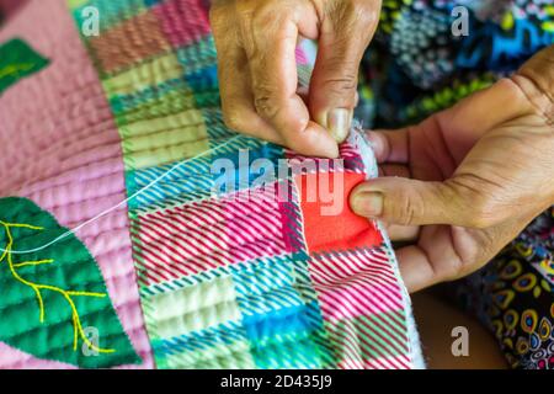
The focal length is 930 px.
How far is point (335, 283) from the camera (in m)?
0.444
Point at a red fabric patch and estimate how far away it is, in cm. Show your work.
Pixel: (336, 223)
Endpoints: (305, 174), (355, 248)
Apparent size = sqrt((355 - 305)^2 + (248 - 174)^2) = 89 px
Actual size: about 4.4 cm
Distance = focal length * actual size / apparent size = 930 * 4.4 / 89 = 46.0 cm
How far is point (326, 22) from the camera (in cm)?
46.6
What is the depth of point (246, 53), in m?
0.470
